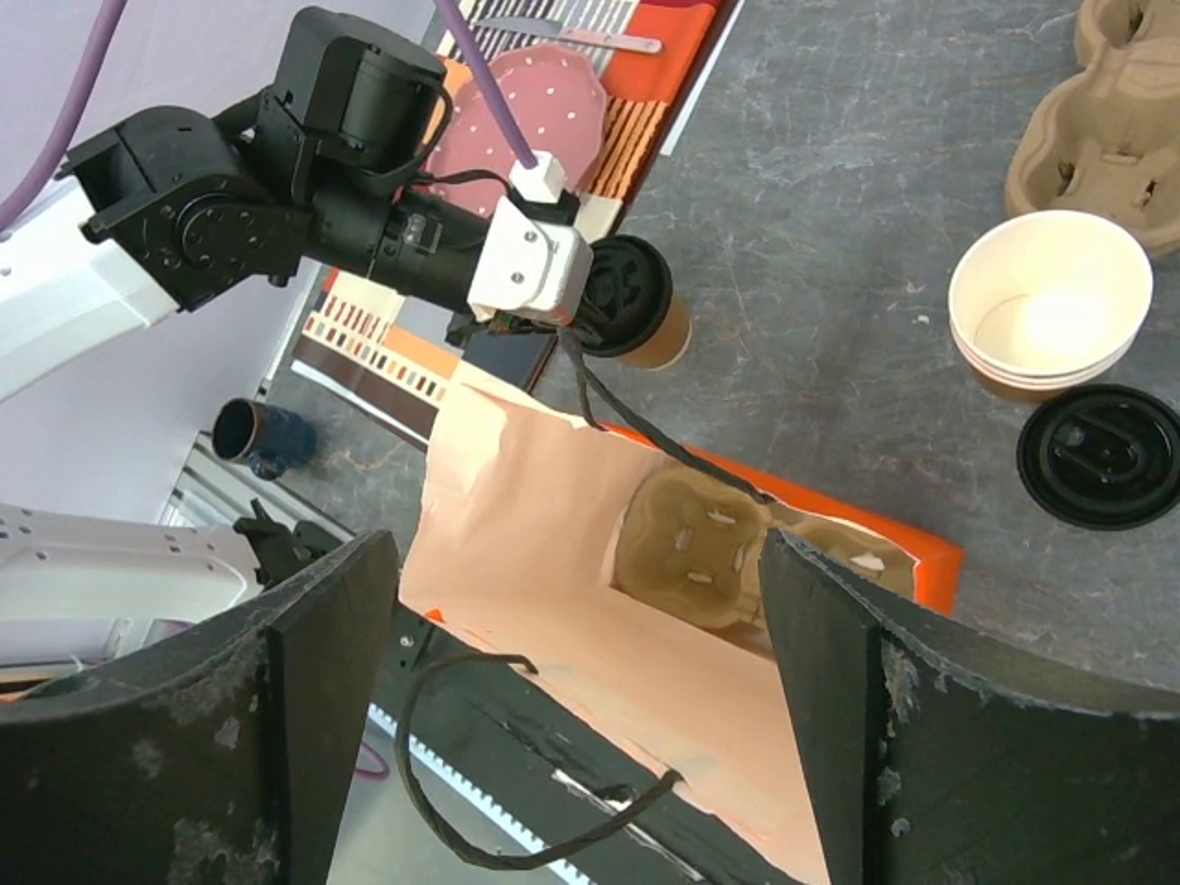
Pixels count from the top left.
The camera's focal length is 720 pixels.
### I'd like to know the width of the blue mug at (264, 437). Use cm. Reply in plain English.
Side to side, the width of the blue mug at (264, 437) is about 7 cm.

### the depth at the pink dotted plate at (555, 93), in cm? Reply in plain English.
The pink dotted plate at (555, 93) sits 67 cm from the camera.

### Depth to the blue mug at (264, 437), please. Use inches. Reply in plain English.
The blue mug at (264, 437) appears at a camera distance of 27 in.

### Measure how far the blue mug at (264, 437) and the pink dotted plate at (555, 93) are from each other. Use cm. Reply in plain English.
Straight-line distance, the blue mug at (264, 437) to the pink dotted plate at (555, 93): 43 cm.

